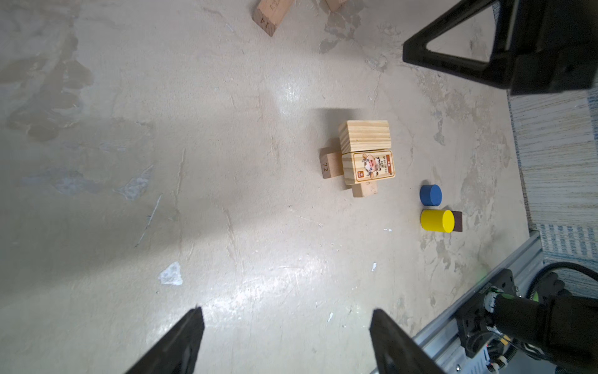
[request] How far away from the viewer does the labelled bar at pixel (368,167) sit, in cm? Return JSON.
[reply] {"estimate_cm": 21.3}
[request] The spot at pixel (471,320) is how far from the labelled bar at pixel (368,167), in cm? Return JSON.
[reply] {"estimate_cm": 33.5}
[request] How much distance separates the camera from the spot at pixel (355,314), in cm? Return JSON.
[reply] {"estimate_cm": 24.7}
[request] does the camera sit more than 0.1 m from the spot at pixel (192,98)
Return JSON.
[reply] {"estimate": true}
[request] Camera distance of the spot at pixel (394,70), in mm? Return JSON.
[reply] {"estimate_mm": 313}
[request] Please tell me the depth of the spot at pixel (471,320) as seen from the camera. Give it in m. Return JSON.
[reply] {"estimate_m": 0.338}
